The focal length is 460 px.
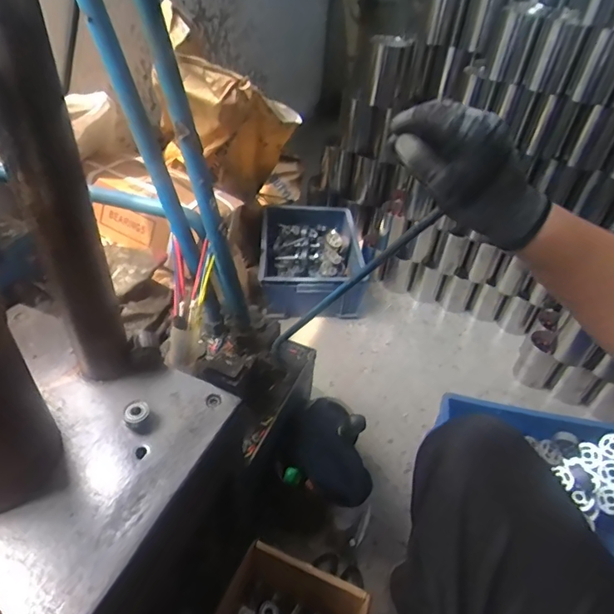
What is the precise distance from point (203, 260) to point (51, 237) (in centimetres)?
23.1

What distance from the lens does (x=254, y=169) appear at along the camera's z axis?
50.09 inches

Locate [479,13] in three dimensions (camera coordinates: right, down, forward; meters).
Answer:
(0.415, -0.704, 1.116)

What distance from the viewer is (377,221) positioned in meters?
1.446

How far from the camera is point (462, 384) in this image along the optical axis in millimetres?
1166

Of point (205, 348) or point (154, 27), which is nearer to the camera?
point (154, 27)

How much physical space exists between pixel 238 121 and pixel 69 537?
92.7cm

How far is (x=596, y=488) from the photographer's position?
902mm

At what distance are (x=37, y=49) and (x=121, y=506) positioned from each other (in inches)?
16.80

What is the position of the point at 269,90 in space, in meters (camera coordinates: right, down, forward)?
(-0.163, -0.935, 2.007)

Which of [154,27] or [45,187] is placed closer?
[45,187]

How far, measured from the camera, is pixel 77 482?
498mm

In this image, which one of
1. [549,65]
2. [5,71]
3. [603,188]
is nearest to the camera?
[5,71]

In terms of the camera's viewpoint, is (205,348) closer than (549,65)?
Yes

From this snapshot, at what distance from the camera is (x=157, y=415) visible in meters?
0.558

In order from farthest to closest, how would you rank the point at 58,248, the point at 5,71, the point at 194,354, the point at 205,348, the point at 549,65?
the point at 549,65
the point at 205,348
the point at 194,354
the point at 58,248
the point at 5,71

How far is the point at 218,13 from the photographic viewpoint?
1.476m

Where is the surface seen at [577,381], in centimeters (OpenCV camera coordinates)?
(64.1, 17.6, 110.1)

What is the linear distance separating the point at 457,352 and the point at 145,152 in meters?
0.949

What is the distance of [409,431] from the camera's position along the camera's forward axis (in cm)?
107.6

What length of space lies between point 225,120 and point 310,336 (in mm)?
567

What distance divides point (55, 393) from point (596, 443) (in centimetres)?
98.3

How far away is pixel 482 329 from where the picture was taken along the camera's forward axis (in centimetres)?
132.9
